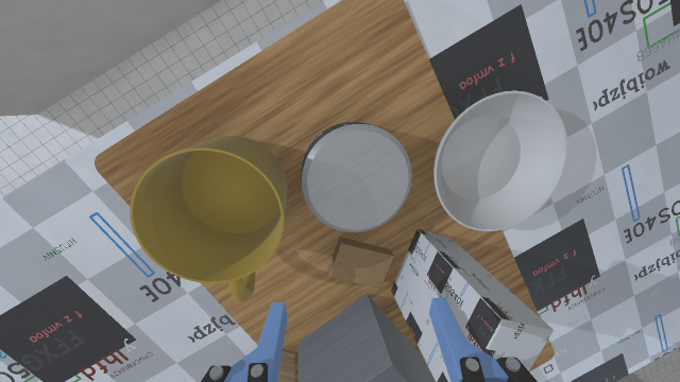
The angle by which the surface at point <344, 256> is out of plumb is 89°.
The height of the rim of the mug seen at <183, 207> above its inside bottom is 6.9 cm.
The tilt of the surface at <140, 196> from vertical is 1°.
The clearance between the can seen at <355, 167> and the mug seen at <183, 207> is 1.2 cm.
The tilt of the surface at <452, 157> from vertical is 90°.
